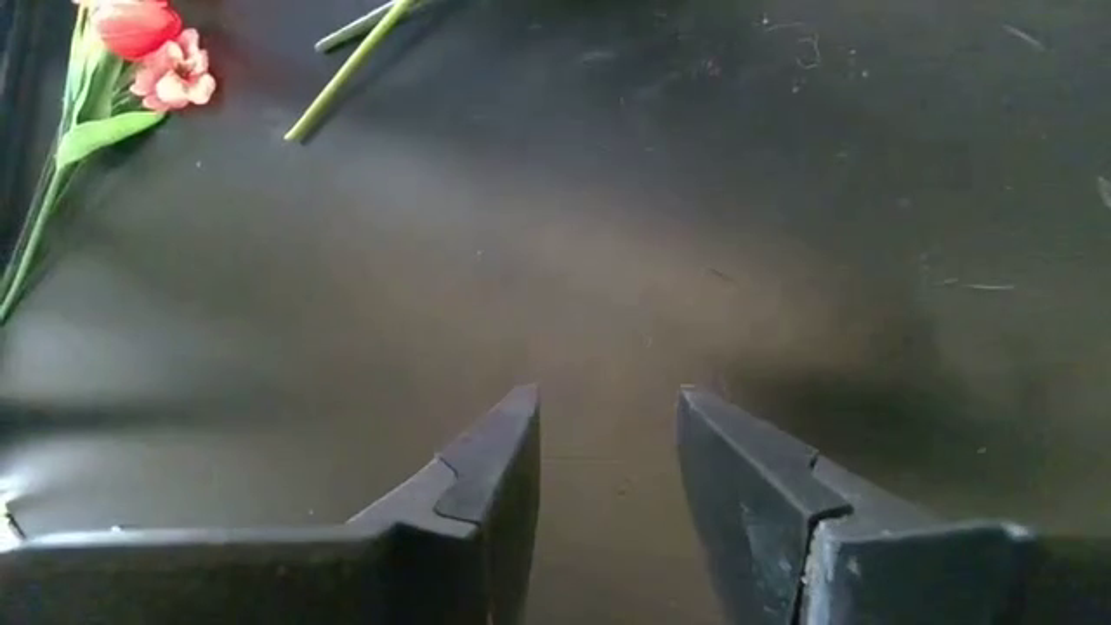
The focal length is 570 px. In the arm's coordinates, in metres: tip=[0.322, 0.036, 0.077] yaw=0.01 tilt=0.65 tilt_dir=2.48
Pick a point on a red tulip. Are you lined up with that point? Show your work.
Red tulip: pixel (136, 25)
Where the gripper would land if lowered straight down: (730, 378)
Error right in the picture ≈ -0.317 m
Error up in the picture ≈ 0.185 m
Picture right, in the arm's axes = (cos(yaw), sin(yaw)) = (cos(0.01), sin(0.01)) = (1.000, 0.010)
Picture up, in the arm's axes = (-sin(yaw), cos(yaw)) = (-0.010, 1.000)
Move = error right · picture right + error up · picture up = -0.317 · (1.000, 0.010) + 0.185 · (-0.010, 1.000) = (-0.319, 0.182) m
Target = tip + move = (0.322, 0.036) + (-0.319, 0.182) = (0.003, 0.218) m
Distance to move = √((-0.319)² + 0.182²) = 0.367 m
Lined up (within 0.02 m)? 0.367 ≥ 0.02, so no
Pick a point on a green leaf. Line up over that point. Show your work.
Green leaf: pixel (101, 132)
Where the gripper would land if lowered straight down: (730, 378)
Error right in the picture ≈ -0.383 m
Error up in the picture ≈ 0.138 m
Picture right, in the arm's axes = (cos(yaw), sin(yaw)) = (cos(0.01), sin(0.01)) = (1.000, 0.010)
Picture up, in the arm's axes = (-sin(yaw), cos(yaw)) = (-0.010, 1.000)
Move = error right · picture right + error up · picture up = -0.383 · (1.000, 0.010) + 0.138 · (-0.010, 1.000) = (-0.384, 0.134) m
Target = tip + move = (0.322, 0.036) + (-0.384, 0.134) = (-0.062, 0.170) m
Distance to move = √((-0.384)² + 0.134²) = 0.407 m
Already lined up (within 0.02 m)? 0.407 ≥ 0.02, so no
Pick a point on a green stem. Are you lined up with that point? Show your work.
Green stem: pixel (356, 61)
Where the gripper would land if lowered straight down: (730, 378)
Error right in the picture ≈ -0.173 m
Error up in the picture ≈ 0.142 m
Picture right, in the arm's axes = (cos(yaw), sin(yaw)) = (cos(0.01), sin(0.01)) = (1.000, 0.010)
Picture up, in the arm's axes = (-sin(yaw), cos(yaw)) = (-0.010, 1.000)
Move = error right · picture right + error up · picture up = -0.173 · (1.000, 0.010) + 0.142 · (-0.010, 1.000) = (-0.174, 0.140) m
Target = tip + move = (0.322, 0.036) + (-0.174, 0.140) = (0.148, 0.176) m
Distance to move = √((-0.174)² + 0.140²) = 0.223 m
Lined up (within 0.02 m)? 0.223 ≥ 0.02, so no
